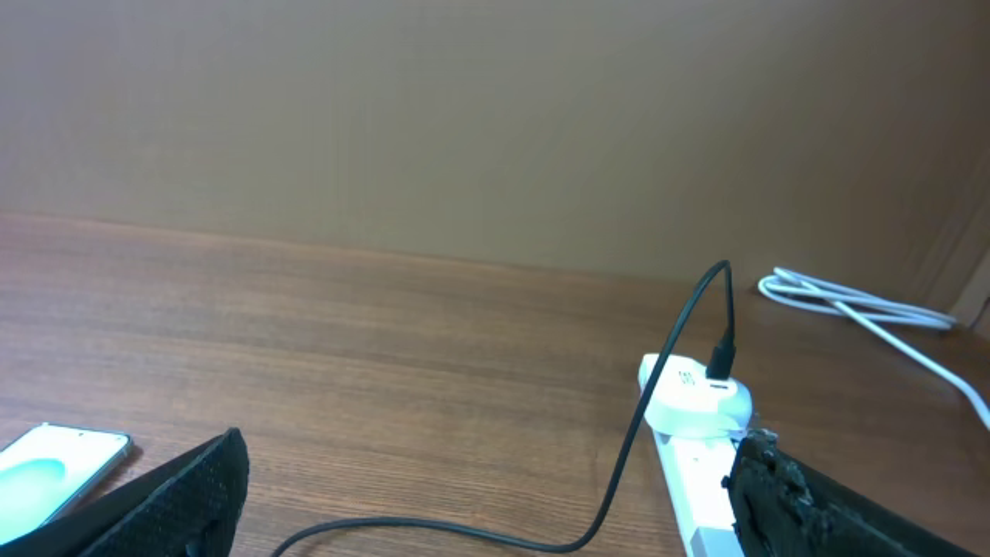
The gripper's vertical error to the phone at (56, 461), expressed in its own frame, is 6.0 in down.
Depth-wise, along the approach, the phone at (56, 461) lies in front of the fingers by 6.0 in.
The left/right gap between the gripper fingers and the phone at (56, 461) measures 10.3 in left.
